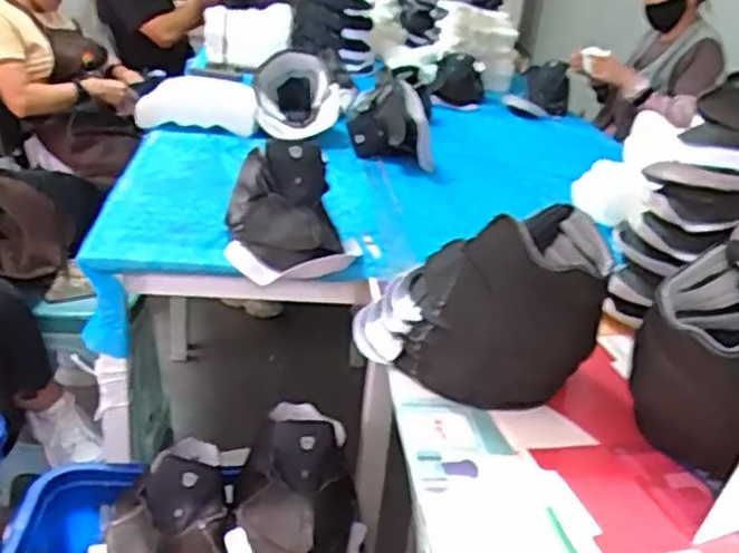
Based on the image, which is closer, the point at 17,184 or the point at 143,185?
the point at 143,185

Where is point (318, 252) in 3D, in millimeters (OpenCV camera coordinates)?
(-73, -35, 1112)

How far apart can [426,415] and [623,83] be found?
2.018 meters

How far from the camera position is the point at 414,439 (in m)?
0.783

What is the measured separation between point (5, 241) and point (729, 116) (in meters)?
1.378

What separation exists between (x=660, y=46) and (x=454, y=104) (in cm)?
77.2

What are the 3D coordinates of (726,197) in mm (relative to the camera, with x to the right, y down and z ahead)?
(485, -107, 1047)

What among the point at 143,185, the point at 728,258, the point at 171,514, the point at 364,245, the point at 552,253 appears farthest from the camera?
the point at 143,185

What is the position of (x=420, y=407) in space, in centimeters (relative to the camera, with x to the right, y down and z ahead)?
(5.6, 14.4, 84.5)

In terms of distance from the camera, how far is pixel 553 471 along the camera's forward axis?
75.5 cm

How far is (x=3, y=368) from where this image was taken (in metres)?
1.314

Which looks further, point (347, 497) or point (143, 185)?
point (143, 185)

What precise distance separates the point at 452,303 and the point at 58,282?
3.237ft

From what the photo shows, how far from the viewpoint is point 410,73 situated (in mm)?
2042

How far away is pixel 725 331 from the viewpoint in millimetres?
779

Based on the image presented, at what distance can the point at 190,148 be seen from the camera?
156.5 cm

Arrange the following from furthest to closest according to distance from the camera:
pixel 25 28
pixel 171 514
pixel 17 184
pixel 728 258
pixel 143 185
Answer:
pixel 25 28 > pixel 17 184 > pixel 143 185 > pixel 171 514 > pixel 728 258

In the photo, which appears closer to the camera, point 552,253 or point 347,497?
point 552,253

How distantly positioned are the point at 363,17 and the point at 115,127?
105.2 centimetres

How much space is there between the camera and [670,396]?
0.756 metres

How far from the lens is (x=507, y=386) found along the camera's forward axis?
0.830 metres

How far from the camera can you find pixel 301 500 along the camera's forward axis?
3.561ft

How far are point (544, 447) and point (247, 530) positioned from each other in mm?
489
